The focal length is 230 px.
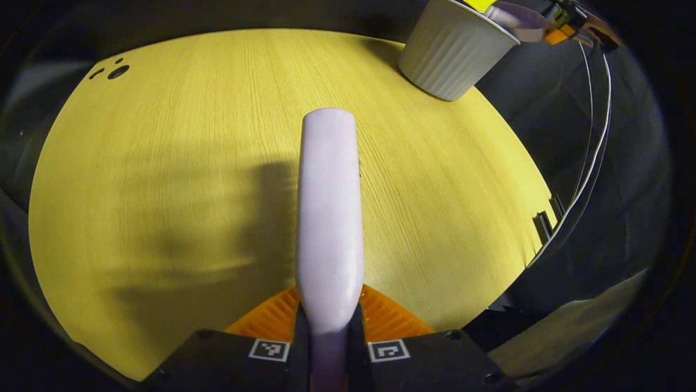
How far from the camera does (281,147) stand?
9.48 inches

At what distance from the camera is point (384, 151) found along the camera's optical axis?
0.948 feet

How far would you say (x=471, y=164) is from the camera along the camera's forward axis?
1.141ft

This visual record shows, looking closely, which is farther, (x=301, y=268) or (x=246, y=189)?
(x=246, y=189)

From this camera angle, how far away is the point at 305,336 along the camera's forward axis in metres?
0.086

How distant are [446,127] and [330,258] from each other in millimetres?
365

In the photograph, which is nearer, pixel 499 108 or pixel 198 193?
pixel 198 193

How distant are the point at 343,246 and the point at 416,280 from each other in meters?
0.163

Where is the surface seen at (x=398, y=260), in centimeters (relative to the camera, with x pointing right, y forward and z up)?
(5.6, 23.3, -8.0)

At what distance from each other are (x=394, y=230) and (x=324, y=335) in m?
0.168

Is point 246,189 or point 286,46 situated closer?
point 246,189

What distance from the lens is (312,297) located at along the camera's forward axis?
0.332ft

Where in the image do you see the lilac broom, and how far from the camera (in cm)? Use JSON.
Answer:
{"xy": [330, 207], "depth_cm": 11.7}

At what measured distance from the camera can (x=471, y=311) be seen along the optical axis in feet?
0.770

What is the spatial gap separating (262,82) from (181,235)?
0.850ft

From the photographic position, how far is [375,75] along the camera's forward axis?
36.6 centimetres

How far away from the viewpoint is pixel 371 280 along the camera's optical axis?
0.706 feet

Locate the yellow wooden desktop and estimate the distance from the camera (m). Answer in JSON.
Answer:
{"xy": [157, 172], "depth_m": 0.179}

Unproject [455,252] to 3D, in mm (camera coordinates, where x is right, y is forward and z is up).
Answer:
(141, 262, -84)
